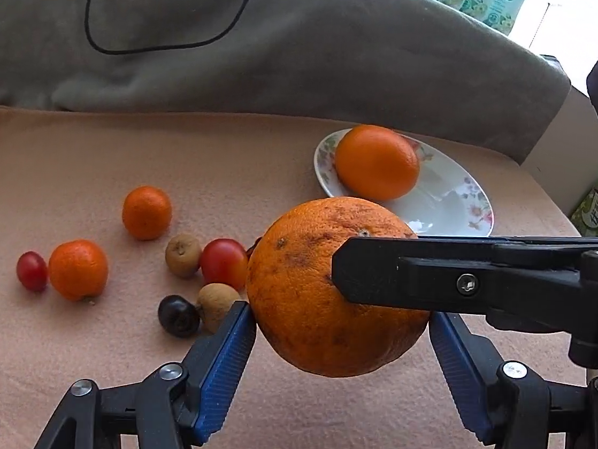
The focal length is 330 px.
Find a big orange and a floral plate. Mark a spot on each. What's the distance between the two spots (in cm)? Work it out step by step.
Big orange: pixel (377, 162), depth ≈ 26.6 cm
Floral plate: pixel (445, 203), depth ≈ 32.5 cm
Gap across the image ≈ 8.3 cm
Depth gap = 32.5 − 26.6 = 5.9 cm
Straight-line distance = √(gap across the image² + depth gap²) = √(8.3² + 5.9²) = 10.2 cm
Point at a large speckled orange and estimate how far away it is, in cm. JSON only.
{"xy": [327, 336], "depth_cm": 9.4}
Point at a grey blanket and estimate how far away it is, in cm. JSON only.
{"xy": [327, 39], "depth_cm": 28.8}
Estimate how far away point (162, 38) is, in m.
0.242
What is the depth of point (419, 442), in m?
0.150
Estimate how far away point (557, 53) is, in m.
1.222
